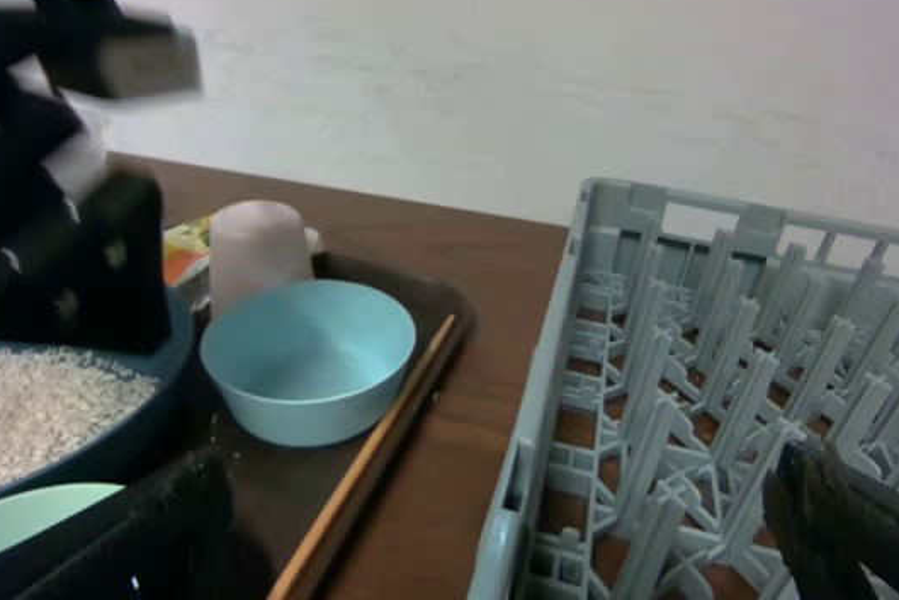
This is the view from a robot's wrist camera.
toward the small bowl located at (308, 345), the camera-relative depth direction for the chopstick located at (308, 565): farther
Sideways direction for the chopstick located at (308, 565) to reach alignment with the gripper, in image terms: right.
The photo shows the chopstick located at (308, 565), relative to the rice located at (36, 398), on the right.
